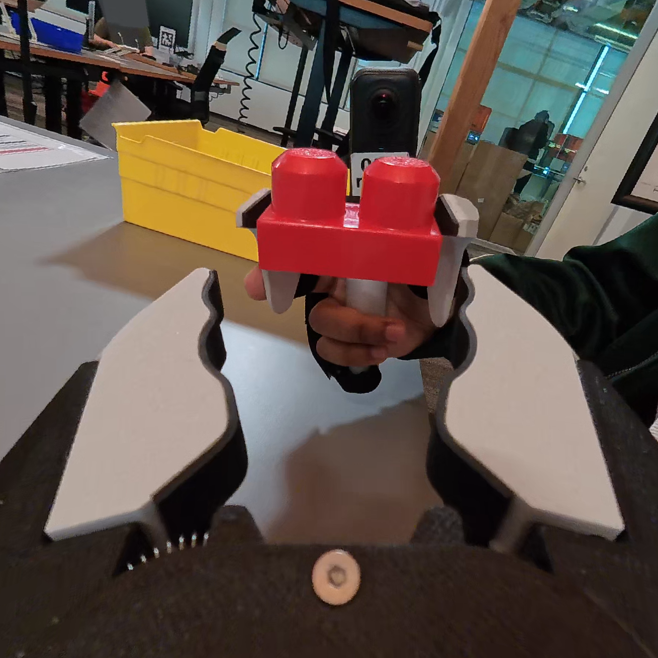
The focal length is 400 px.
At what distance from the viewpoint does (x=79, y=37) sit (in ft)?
7.661

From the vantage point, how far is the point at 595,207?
3131 mm

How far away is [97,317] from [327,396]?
7.01 inches

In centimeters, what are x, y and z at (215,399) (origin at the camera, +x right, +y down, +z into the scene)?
(-2.2, 1.3, 8.2)

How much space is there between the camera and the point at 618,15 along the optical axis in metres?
3.735

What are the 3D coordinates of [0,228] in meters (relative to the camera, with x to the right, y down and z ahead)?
(-0.295, -0.094, 0.371)

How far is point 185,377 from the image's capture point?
86 millimetres

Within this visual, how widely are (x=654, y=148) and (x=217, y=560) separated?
3.255 feet

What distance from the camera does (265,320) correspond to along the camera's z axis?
0.362 m

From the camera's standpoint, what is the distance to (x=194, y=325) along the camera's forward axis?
0.331 feet

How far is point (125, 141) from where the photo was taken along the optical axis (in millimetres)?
403

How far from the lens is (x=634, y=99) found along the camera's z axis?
2.916 m

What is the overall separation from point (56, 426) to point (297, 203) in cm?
8.9

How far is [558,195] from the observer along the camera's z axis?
3.554m

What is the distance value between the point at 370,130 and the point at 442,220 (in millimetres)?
144

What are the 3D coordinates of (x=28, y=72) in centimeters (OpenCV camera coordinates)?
(-101.2, -87.7, 134.6)
